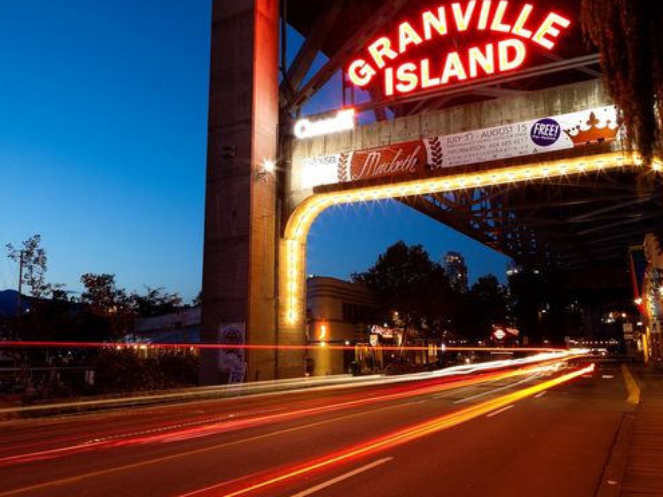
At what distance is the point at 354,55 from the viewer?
32.2m

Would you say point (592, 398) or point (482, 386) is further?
point (482, 386)

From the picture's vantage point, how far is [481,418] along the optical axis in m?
15.5

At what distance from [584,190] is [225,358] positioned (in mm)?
33946

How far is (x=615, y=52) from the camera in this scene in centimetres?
669

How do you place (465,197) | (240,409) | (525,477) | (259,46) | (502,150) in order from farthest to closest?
(465,197) → (259,46) → (502,150) → (240,409) → (525,477)

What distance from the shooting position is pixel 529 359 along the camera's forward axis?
66429 millimetres

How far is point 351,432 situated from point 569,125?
17.9m

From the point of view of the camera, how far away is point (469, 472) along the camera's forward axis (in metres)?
8.79

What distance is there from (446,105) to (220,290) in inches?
1101

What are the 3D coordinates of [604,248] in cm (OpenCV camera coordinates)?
(3276, -1, 6956)

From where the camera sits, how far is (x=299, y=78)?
34.8m

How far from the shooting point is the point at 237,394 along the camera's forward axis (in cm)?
2590

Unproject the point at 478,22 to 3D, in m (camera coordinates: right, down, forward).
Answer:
(7.31, -11.23, 29.00)

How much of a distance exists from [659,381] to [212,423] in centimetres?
2266

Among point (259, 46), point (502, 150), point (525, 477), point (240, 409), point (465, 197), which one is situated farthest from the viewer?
point (465, 197)

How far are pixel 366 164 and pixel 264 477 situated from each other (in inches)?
881

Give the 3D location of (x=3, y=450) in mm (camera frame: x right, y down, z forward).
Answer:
(-6440, 3974, 11886)

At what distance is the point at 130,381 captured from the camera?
84.4 ft

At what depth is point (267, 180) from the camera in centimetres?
3079

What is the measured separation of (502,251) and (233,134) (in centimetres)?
4874

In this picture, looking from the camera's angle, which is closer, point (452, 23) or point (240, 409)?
point (240, 409)
